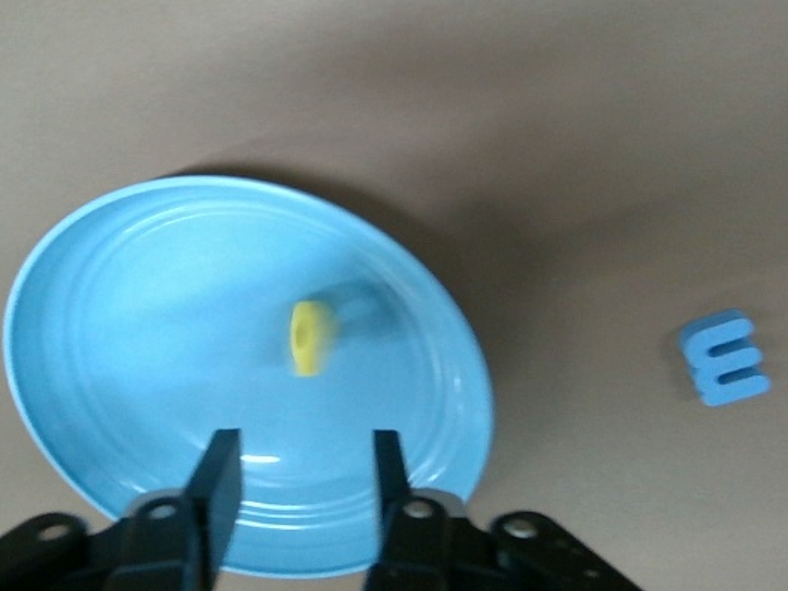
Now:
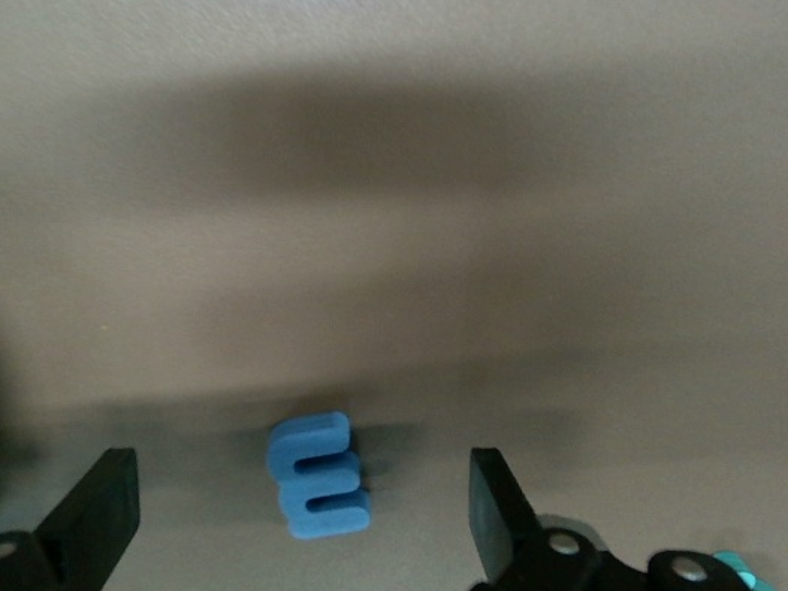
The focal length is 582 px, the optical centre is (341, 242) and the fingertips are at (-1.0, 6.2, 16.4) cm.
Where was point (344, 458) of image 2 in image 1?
[745, 341]
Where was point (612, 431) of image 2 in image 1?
out of view
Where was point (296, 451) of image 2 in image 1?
[707, 341]
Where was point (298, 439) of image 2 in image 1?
[707, 332]
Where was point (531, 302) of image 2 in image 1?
out of view
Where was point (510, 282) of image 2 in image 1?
out of view
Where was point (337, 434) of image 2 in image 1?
[737, 324]
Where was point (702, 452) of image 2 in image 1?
out of view
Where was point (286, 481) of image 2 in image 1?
[700, 364]
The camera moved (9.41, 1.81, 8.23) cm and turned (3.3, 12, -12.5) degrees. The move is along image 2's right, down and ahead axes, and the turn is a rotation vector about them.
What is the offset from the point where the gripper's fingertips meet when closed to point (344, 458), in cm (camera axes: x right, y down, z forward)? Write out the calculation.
Same point in image 1: (745, 341)
Lens distortion: small
Without the rotation = (745, 341) rotated by (-3.3, -12, 12.5) degrees = (560, 428)
Shift in x = 560 − 344 = 216 px
Pixels from centre = 560 − 341 = 219 px
Depth = (focal length × move right − pixels from centre × move ahead) ÷ shift = (582 × 9.41 − 219 × 8.23) ÷ 216 = (5476.62 − 1802.37) ÷ 216 = 3674.25 ÷ 216 = 17.0 cm
Right of the camera = (x − centre x) × depth ÷ focal length = (344 − 341) × 17.0 ÷ 582 = 0.1 cm
Down from the camera = (y − centre y) × depth ÷ focal length = (458 − 242) × 17.0 ÷ 582 = 6.3 cm
Offset = (right, down, depth) − fingertips = (0.1, 6.3, 17.0) − (-1.0, 6.2, 16.4) = (1.1, 0.1, 0.6) cm
If I closed now, would that point be between the fingertips? maybe
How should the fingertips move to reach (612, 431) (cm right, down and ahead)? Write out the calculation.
Same point in image 1: out of view, so can't triangulate
Depth ≈ 16.0 cm
Right of the camera = (x − centre x) × depth ÷ focal length = (612 − 341) × 16.0 ÷ 582 = 7.5 cm
Down from the camera = (y − centre y) × depth ÷ focal length = (431 − 242) × 16.0 ÷ 582 = 5.2 cm
Offset = (right, down, depth) − fingertips = (7.5, 5.2, 16.0) − (-1.0, 6.2, 16.4) = (8.5, -1.0, -0.4) cm
If I closed now, would that point be between the fingertips? no
